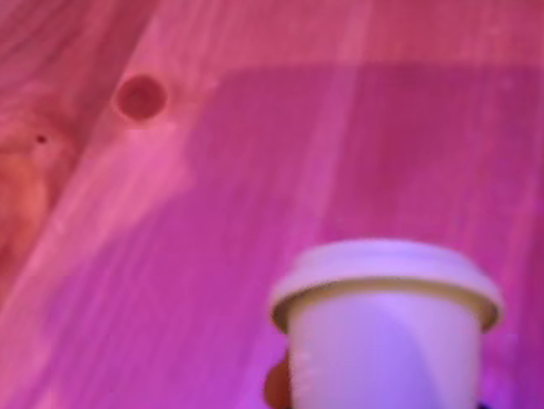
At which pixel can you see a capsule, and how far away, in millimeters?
[384, 393], 109 millimeters

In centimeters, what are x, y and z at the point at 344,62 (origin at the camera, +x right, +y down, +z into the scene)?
(1.7, -3.3, 19.2)

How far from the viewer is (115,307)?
155 mm

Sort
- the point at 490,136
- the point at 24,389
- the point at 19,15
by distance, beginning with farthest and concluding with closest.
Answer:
the point at 19,15, the point at 490,136, the point at 24,389

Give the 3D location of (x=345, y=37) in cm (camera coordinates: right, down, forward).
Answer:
(1.8, -3.9, 19.7)

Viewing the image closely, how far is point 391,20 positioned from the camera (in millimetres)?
200

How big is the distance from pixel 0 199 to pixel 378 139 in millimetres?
78

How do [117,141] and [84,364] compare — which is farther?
[117,141]

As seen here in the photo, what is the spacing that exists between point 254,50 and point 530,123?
65 millimetres

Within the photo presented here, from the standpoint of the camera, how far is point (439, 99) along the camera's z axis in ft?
0.601

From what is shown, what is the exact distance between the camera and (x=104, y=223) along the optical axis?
16.7 cm

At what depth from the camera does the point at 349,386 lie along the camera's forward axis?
110 mm

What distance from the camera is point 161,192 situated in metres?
0.171

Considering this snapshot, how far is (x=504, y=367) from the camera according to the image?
0.468 feet

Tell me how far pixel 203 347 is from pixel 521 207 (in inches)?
2.72

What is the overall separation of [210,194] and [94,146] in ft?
0.093

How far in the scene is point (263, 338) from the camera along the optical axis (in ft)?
0.489

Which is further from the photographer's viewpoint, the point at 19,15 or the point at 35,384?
the point at 19,15
